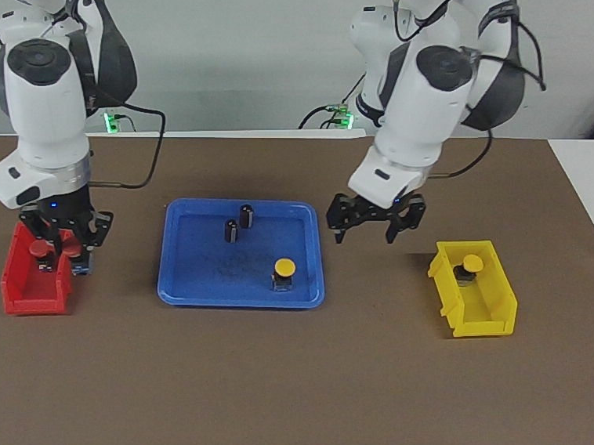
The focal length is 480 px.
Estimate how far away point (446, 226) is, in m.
1.086
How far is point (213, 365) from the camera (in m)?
0.897
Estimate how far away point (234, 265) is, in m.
1.019
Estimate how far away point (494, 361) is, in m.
0.907
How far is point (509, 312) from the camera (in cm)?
91.2
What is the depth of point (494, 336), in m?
0.926
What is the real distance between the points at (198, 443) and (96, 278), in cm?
38.8
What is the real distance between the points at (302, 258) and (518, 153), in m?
0.672
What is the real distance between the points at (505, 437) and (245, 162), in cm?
77.5
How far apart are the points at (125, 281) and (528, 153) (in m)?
1.057
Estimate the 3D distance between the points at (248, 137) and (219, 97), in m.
0.745
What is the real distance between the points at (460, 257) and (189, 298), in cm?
55.7
